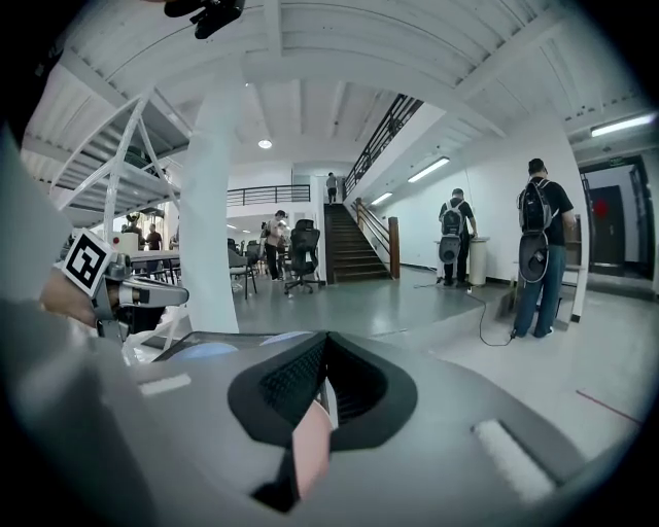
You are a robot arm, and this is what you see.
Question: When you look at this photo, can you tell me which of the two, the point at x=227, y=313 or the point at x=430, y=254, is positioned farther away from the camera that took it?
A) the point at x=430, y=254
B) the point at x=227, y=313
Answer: A

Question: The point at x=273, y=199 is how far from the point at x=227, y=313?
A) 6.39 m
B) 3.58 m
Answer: A

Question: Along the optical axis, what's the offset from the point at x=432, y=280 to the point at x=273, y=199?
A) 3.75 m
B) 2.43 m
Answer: A

